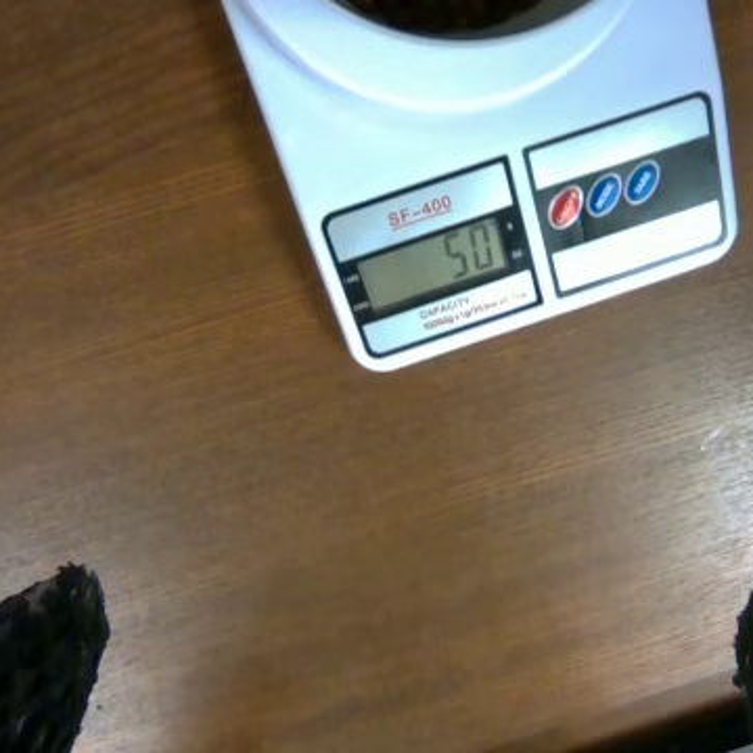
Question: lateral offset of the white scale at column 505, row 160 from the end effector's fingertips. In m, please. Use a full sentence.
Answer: Centering the tool tip on the white scale at column 505, row 160 calls for a sideways translation of 0.025 metres right.

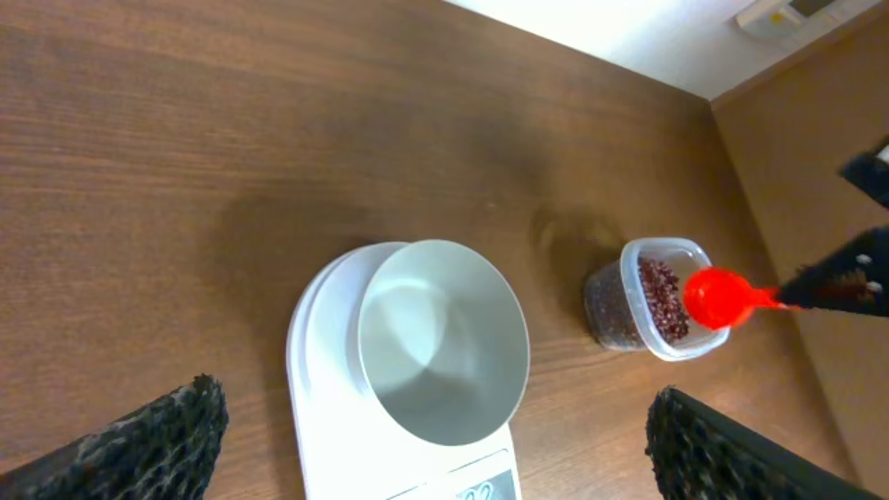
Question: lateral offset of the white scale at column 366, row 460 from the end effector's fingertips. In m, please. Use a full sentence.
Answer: Centering the tool tip on the white scale at column 366, row 460 calls for a sideways translation of 0.047 metres left.

